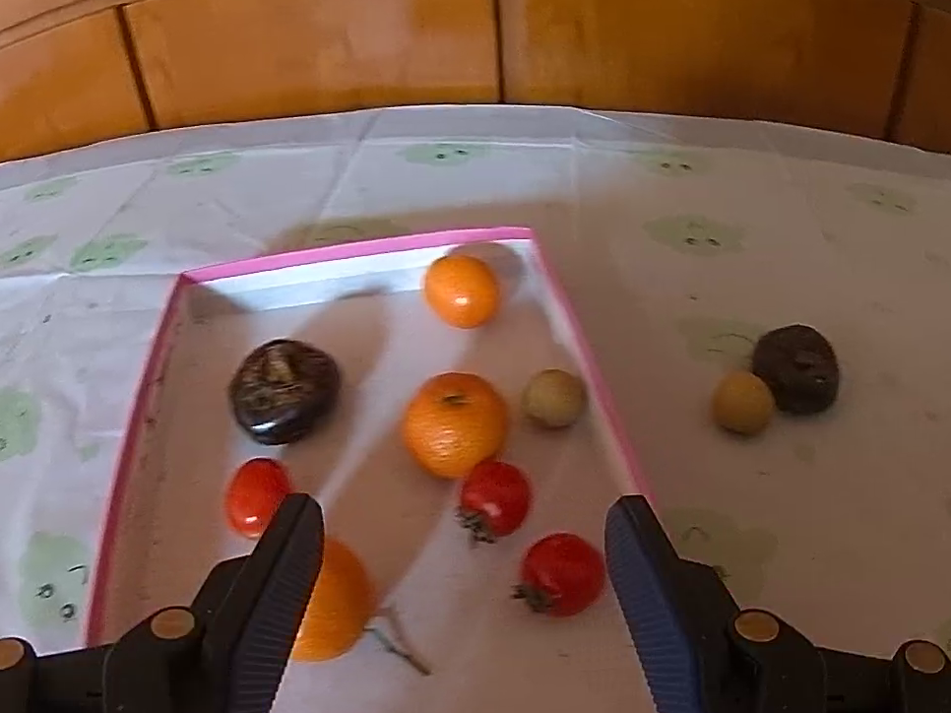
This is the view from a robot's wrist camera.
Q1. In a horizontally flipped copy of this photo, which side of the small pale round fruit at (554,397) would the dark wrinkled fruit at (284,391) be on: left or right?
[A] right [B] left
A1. [A] right

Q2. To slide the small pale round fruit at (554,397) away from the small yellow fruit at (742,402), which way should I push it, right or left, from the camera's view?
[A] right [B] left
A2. [B] left

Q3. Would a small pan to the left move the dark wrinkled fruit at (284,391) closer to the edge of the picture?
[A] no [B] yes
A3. [A] no

